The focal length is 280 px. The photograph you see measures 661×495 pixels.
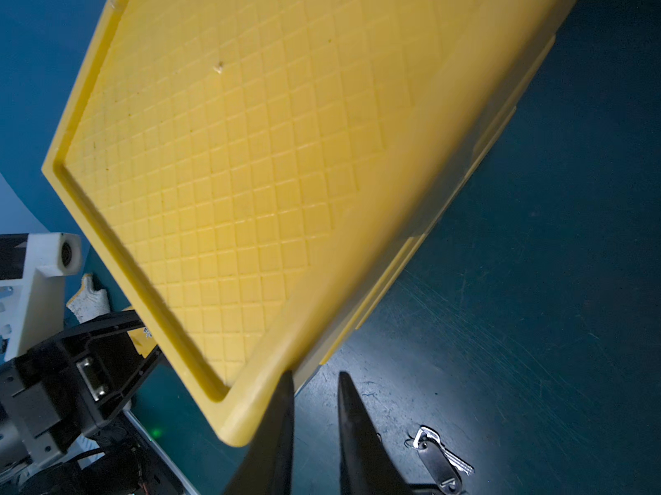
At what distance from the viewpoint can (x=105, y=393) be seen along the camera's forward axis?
0.17m

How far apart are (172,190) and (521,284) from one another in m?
0.29

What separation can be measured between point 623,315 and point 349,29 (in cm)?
29.6

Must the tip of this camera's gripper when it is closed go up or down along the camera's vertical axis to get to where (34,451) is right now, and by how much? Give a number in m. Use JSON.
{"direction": "down", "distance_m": 0.071}

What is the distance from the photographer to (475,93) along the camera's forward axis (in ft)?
0.24

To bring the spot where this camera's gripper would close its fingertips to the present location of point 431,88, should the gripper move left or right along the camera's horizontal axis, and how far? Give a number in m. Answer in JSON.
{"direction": "right", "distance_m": 0.035}

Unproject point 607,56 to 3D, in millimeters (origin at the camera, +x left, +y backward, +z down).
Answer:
(-229, -246, -148)

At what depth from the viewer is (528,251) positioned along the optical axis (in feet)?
0.86

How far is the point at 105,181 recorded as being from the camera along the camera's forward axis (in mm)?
140

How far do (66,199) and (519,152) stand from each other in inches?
13.73

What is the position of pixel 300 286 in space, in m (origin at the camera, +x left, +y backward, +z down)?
(0.010, -0.091, 0.012)

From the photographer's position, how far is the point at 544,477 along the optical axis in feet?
0.84

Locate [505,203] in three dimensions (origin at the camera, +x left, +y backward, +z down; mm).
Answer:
(-159, -270, -38)

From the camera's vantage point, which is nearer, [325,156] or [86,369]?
[325,156]

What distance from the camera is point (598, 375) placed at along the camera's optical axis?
0.809 feet

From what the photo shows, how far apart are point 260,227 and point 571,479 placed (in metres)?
0.33

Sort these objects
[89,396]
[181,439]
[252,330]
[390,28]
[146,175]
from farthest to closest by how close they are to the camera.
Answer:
1. [181,439]
2. [89,396]
3. [146,175]
4. [252,330]
5. [390,28]

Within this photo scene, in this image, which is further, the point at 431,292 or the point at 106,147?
the point at 431,292

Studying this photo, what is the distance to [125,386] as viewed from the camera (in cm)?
18.2

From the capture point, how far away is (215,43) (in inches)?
4.39

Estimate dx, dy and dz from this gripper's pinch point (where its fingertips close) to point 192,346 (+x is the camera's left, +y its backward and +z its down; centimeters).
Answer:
(5.2, -1.9, -0.8)

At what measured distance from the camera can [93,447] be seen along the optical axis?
0.43m

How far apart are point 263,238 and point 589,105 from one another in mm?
304

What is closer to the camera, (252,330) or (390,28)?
(390,28)

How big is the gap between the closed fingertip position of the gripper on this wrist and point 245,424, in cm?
2.7

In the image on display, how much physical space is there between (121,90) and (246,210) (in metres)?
0.11

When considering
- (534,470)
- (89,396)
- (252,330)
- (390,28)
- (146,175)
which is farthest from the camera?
(534,470)
